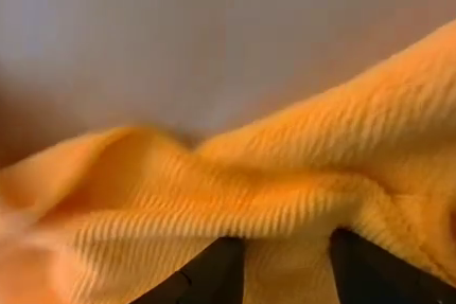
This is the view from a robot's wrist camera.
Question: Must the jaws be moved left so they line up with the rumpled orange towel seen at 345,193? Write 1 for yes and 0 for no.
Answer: 0

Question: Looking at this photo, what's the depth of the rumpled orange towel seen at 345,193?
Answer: Approximately 9.3 centimeters.

